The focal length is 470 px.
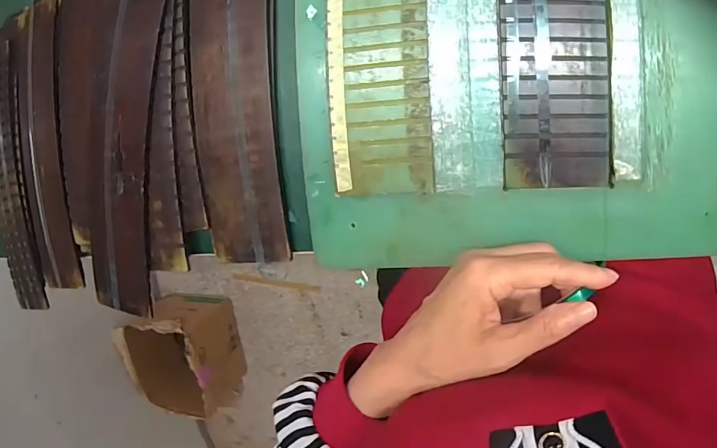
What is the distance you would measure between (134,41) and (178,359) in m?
0.924

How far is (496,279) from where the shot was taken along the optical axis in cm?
24.4

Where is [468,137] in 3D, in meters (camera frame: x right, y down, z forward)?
(0.066, -0.054, 0.278)

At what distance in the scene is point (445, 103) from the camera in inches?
10.88

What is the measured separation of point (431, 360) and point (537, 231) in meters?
0.107

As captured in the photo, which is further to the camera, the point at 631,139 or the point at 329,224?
the point at 329,224

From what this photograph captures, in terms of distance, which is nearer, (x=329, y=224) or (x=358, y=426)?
(x=358, y=426)

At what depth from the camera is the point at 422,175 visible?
28.6 centimetres

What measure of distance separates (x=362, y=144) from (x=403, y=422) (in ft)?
0.549

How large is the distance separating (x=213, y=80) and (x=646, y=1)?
28.8cm

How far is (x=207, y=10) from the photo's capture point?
301mm

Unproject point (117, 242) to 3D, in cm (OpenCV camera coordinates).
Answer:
(-19.8, 1.2, 34.2)

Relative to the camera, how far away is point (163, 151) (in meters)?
0.321

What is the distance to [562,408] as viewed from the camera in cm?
18.8

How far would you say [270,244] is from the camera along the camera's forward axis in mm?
326

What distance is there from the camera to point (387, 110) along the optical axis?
0.928ft

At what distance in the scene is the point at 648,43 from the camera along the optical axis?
23.0cm

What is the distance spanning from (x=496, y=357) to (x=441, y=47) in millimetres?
185

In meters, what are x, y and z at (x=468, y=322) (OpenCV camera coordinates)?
(0.058, 0.053, 0.243)

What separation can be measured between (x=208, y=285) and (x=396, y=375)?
3.585ft
